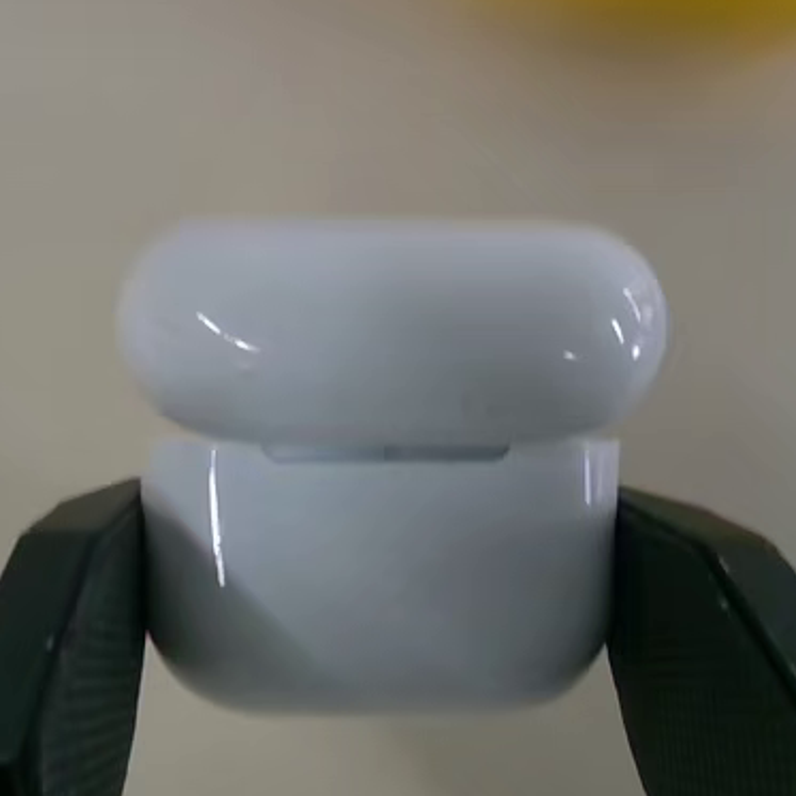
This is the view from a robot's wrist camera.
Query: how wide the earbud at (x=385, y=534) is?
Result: My estimate is 4.7 centimetres.
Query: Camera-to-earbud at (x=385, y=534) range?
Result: It's roughly 8.3 centimetres from the lens.
